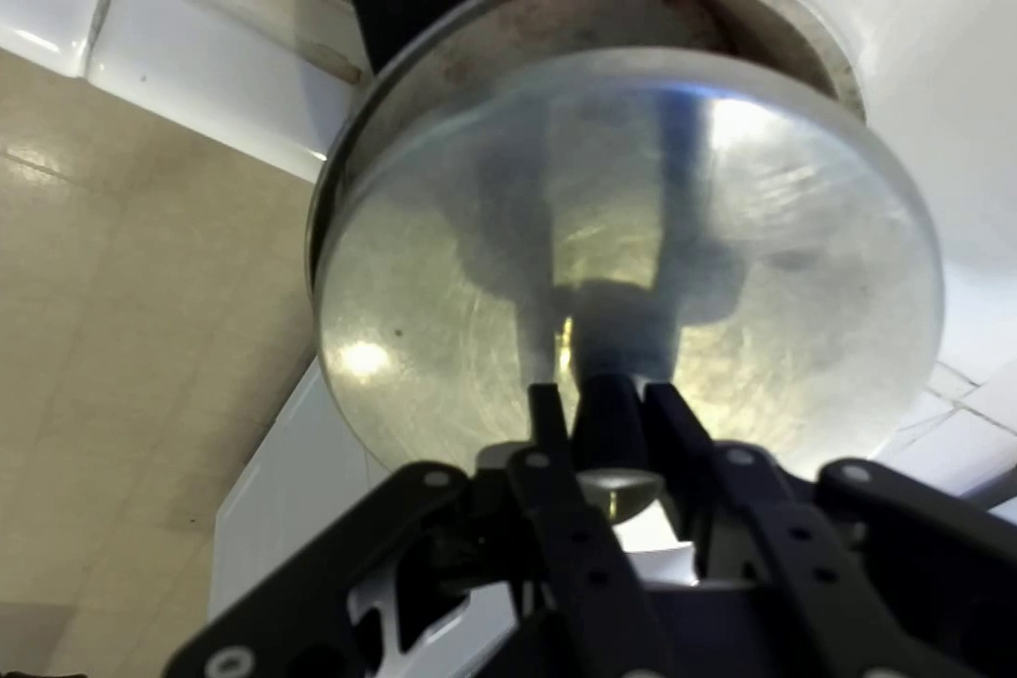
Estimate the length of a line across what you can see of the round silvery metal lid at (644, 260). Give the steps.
True span ≈ 13.4 cm
Edge pixels: (324, 253), (939, 267)
Apparent span = √((939 - 324)² + (267 - 253)²) = 615 px
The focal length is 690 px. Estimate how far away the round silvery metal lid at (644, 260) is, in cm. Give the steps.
Depth = focal length × true span / apparent span = 690 × 13.4 / 615 = 15.0 cm
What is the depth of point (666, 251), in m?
0.147
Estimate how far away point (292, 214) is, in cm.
121.3
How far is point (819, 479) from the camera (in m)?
0.122
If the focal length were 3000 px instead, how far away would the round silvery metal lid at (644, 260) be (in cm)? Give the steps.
Depth = focal length × true span / apparent span = 3000 × 13.4 / 615 = 65.4 cm
